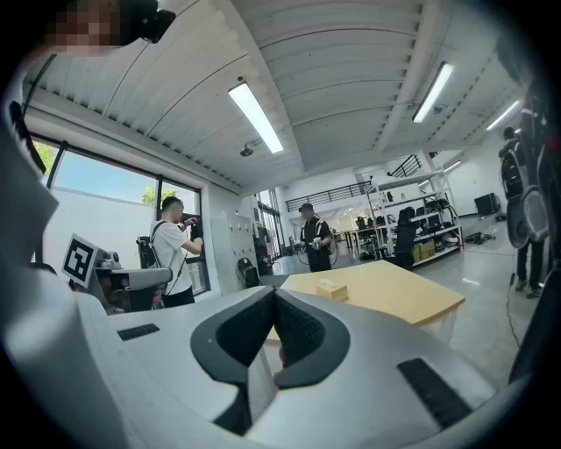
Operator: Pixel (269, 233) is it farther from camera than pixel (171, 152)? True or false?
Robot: True
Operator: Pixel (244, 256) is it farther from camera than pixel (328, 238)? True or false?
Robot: True
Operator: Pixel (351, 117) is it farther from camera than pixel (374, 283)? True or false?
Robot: True
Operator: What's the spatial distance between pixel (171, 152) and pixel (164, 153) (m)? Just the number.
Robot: 0.14
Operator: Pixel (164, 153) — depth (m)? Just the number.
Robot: 1.48
